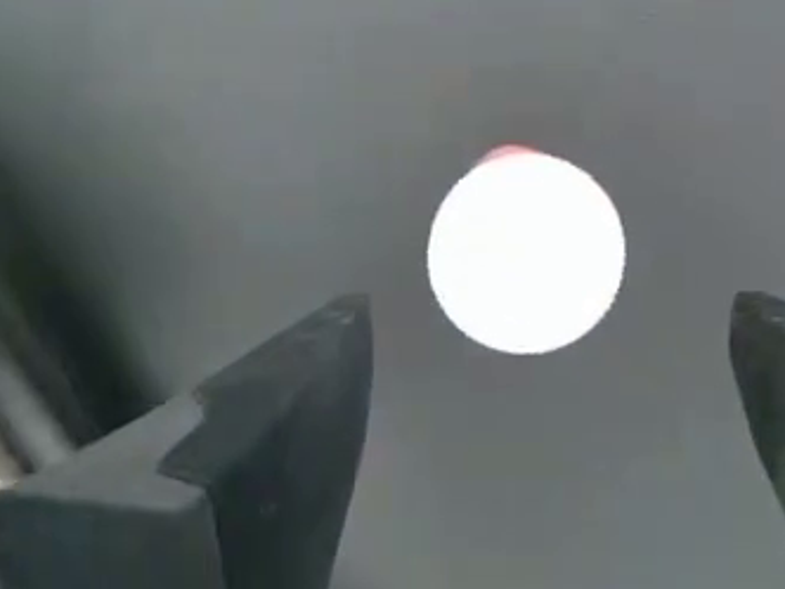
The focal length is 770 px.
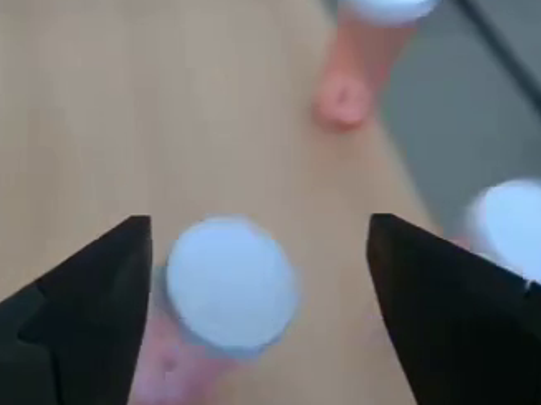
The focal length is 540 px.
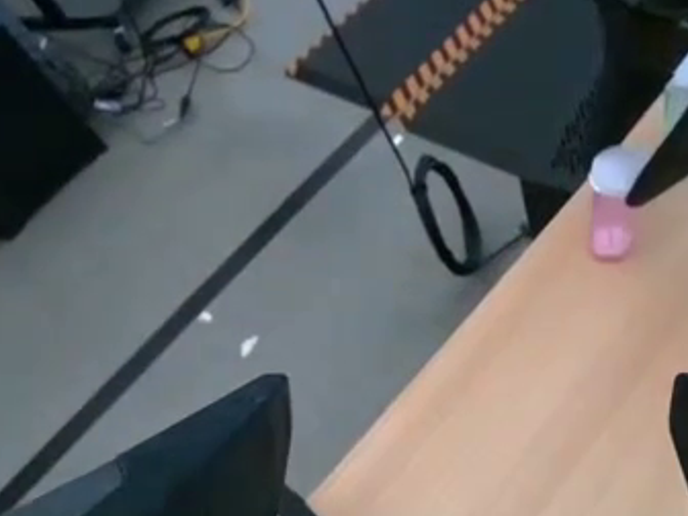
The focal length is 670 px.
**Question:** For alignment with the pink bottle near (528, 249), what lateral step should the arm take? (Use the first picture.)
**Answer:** I'd say 3 millimeters to the left.

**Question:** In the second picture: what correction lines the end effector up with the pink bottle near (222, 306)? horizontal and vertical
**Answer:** Correction is 8 millimeters to the left and 8 millimeters down.

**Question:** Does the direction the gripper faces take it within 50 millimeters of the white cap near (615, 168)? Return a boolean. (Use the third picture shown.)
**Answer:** False

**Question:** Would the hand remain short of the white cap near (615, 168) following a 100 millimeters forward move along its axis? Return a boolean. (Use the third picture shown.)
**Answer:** True

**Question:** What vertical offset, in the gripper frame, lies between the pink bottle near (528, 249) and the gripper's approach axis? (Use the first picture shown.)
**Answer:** That's 13 millimeters up, gripper frame.

